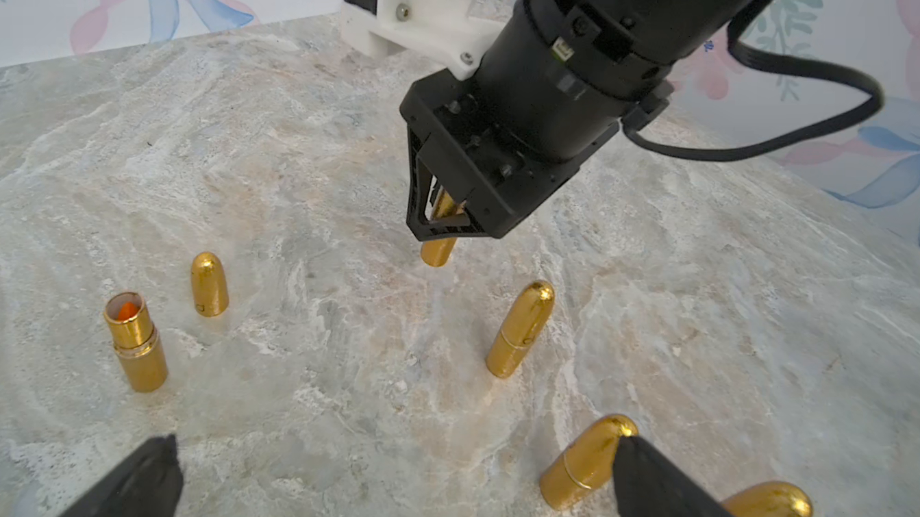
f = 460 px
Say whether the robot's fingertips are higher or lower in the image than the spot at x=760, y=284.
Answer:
lower
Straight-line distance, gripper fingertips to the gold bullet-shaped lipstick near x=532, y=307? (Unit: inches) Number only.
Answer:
6.4
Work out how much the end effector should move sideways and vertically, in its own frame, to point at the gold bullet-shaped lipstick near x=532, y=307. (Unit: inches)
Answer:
2.8 to the right / 2.8 down
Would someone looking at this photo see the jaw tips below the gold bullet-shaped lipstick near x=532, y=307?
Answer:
yes
